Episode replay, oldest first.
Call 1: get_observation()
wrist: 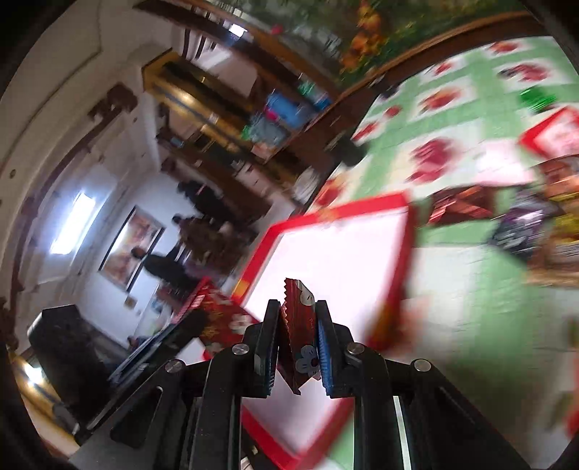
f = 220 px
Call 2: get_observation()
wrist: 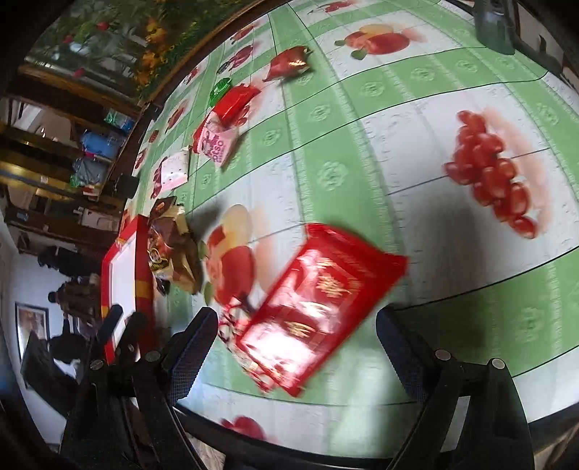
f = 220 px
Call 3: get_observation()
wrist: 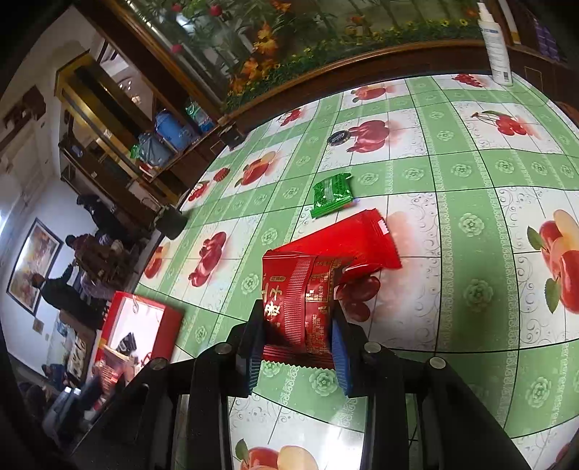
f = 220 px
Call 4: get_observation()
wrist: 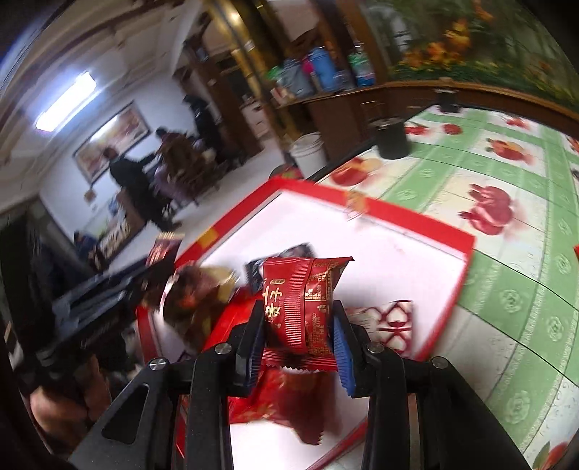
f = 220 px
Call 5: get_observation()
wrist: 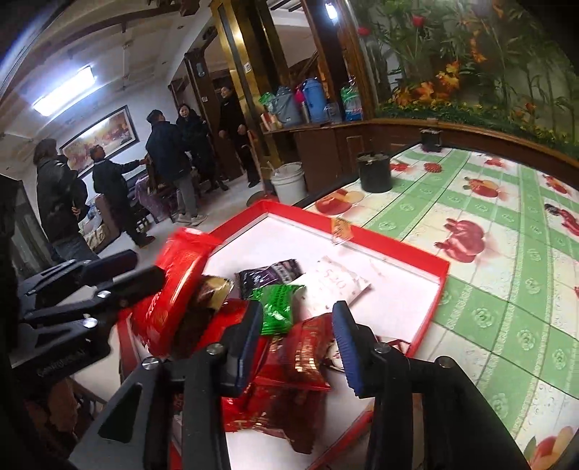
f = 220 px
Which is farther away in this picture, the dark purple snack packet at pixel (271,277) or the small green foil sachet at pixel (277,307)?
dark purple snack packet
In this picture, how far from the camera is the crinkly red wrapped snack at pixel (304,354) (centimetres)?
11.9
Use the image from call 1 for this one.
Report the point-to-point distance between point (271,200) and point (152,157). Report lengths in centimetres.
290.1
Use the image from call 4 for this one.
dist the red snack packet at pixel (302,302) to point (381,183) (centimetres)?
21.9
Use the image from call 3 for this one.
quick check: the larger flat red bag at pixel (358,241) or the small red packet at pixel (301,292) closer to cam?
small red packet
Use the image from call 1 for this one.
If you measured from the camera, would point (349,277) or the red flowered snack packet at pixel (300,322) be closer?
red flowered snack packet at pixel (300,322)
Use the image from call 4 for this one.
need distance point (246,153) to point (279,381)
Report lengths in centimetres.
381.1
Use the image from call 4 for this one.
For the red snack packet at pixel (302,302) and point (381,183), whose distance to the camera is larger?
point (381,183)
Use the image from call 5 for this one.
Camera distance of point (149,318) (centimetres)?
14.3
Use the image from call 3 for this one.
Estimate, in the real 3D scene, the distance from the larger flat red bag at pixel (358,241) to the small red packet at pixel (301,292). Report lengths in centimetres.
7.6
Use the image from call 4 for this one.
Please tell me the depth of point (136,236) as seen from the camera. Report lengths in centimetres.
334.8
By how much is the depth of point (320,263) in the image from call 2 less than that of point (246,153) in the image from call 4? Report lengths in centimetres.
331.8
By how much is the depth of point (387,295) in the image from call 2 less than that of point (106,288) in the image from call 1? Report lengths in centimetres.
323.3
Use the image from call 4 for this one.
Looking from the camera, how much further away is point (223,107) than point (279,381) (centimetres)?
276.6
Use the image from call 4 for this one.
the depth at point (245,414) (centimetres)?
10.9
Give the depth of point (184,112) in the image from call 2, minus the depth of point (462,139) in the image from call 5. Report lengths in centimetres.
-43.9
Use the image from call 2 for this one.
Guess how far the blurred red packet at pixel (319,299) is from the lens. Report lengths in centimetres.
11.8
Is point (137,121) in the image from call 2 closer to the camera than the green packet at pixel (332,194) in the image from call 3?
nope
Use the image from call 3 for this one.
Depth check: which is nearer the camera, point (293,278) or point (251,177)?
point (293,278)
